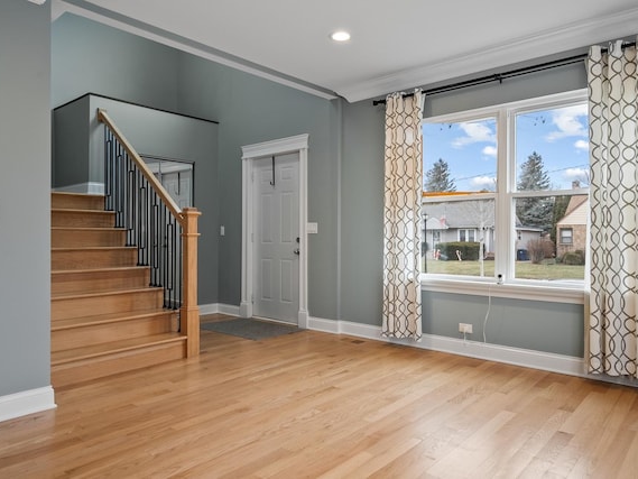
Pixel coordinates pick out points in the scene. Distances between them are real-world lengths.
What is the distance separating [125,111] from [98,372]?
323 centimetres

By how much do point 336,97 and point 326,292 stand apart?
2.07 meters

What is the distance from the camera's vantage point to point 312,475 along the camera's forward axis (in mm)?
2066

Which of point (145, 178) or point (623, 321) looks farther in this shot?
point (145, 178)

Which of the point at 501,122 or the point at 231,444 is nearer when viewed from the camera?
the point at 231,444

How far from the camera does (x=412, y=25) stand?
131 inches

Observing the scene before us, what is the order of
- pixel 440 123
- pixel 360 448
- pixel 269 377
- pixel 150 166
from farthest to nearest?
pixel 150 166
pixel 440 123
pixel 269 377
pixel 360 448

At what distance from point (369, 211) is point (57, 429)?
3166mm

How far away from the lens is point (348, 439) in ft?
7.98

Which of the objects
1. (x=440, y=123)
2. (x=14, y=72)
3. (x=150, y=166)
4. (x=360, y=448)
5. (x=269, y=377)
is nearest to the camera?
(x=360, y=448)

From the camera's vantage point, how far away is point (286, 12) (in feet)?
10.3

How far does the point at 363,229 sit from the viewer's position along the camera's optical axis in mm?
4797

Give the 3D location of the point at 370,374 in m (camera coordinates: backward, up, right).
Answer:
(-3.57, -1.02, 0.39)

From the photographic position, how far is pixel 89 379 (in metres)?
3.40

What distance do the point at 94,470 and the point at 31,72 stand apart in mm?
2213

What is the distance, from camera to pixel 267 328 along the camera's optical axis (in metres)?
5.29

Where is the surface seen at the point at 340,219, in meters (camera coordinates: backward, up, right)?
(-5.01, 0.21, 0.23)

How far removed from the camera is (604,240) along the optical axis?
127 inches

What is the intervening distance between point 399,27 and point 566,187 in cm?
176

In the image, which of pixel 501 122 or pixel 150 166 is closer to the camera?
pixel 501 122

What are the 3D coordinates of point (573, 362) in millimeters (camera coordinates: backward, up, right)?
(-3472, -919, 1897)

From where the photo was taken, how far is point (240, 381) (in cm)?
340

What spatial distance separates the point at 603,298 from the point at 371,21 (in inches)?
98.9
